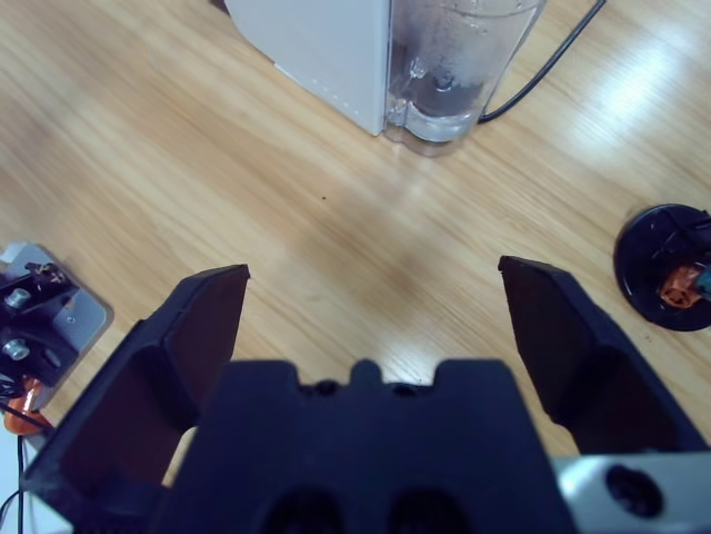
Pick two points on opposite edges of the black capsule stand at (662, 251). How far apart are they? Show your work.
True size ~ 10.5 cm
Endpoints: (662, 205), (662, 326)
Apparent size = 326 - 205 = 121 px
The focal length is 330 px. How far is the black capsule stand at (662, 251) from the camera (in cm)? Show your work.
Depth = focal length * true size / apparent size = 330 * 10.5 / 121 = 28.6 cm
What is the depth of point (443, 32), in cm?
17.8
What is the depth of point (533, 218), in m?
0.29
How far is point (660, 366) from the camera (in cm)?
27.6
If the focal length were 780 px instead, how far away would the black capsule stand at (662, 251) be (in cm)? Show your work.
Depth = focal length * true size / apparent size = 780 * 10.5 / 121 = 67.7 cm
